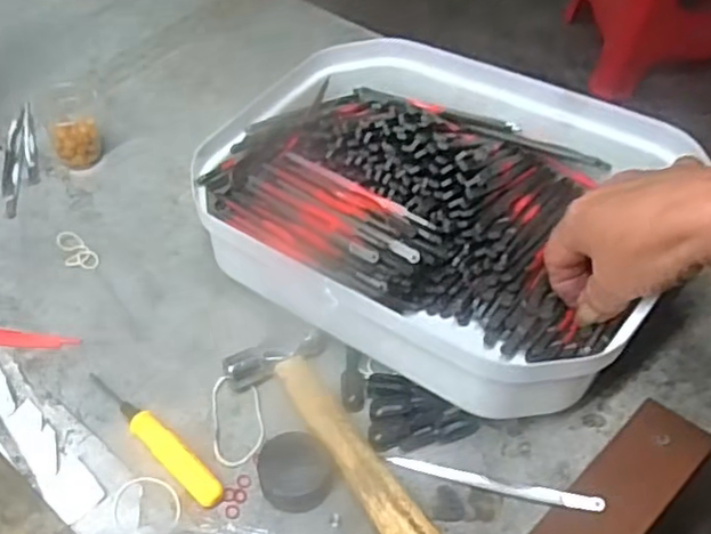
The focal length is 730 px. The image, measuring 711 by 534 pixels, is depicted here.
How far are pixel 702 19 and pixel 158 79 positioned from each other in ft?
5.754

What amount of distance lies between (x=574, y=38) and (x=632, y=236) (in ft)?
5.549

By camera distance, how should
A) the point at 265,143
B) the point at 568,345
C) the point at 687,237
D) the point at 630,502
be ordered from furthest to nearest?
the point at 265,143 → the point at 568,345 → the point at 630,502 → the point at 687,237

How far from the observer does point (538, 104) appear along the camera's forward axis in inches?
20.35

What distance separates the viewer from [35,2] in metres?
0.719

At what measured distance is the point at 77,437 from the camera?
0.398 metres

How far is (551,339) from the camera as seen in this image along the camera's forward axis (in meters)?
0.446

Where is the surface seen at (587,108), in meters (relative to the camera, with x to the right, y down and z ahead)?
(0.140, -0.096, 0.505)

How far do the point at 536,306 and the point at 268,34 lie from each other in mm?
385

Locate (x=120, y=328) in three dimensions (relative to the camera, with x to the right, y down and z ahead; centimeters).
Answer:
(-15.3, 3.9, 45.7)

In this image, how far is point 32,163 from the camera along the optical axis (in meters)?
0.559

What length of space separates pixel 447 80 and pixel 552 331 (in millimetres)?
191

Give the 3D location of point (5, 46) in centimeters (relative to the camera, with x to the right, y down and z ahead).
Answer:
(-32.5, -20.6, 65.9)

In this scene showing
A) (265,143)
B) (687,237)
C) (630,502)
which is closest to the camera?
(687,237)

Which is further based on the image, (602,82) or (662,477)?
(602,82)

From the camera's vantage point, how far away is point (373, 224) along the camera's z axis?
17.24 inches

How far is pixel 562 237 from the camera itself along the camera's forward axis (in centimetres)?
41.8

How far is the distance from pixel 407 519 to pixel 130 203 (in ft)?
1.028

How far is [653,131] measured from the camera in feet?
1.601

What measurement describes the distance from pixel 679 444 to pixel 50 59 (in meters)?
0.583

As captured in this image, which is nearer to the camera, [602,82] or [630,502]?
[630,502]

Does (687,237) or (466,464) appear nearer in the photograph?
(687,237)

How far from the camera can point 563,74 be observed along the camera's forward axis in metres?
1.814
